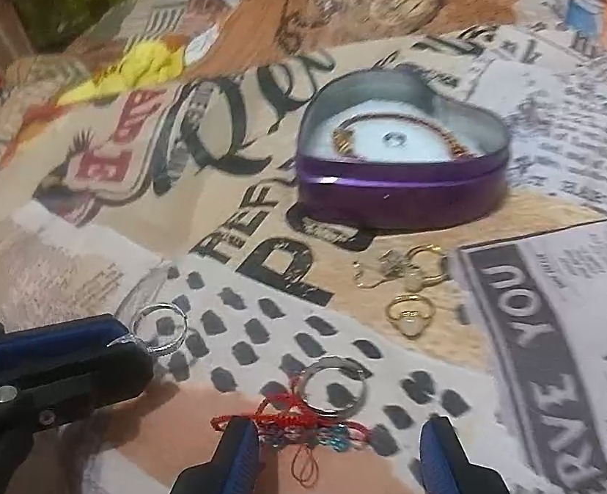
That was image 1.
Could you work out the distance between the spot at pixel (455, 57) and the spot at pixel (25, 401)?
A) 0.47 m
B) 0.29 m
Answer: B) 0.29 m
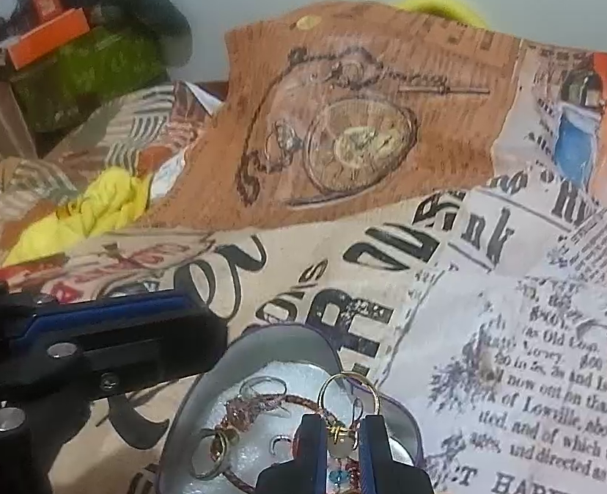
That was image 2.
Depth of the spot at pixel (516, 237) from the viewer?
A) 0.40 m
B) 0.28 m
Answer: B) 0.28 m
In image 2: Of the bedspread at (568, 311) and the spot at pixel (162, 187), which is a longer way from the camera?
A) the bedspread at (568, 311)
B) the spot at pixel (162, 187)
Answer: B) the spot at pixel (162, 187)
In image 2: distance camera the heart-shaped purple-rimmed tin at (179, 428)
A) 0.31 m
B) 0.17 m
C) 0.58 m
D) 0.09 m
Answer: B) 0.17 m
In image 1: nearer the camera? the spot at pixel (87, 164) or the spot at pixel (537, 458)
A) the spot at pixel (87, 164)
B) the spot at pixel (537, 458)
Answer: B) the spot at pixel (537, 458)
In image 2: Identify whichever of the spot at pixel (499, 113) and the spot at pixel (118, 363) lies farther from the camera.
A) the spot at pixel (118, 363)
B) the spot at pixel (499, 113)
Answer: B) the spot at pixel (499, 113)
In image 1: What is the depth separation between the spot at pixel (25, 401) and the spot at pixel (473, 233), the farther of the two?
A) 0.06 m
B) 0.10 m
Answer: B) 0.10 m
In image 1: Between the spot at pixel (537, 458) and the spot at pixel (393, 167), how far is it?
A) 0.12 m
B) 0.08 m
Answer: A) 0.12 m
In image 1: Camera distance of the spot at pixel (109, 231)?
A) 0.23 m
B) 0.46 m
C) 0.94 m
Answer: A) 0.23 m
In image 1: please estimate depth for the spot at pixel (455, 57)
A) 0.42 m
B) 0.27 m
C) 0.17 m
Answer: B) 0.27 m
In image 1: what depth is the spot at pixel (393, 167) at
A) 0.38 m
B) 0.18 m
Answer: B) 0.18 m
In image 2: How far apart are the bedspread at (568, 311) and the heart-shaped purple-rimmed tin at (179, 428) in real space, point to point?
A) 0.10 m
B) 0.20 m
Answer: B) 0.20 m
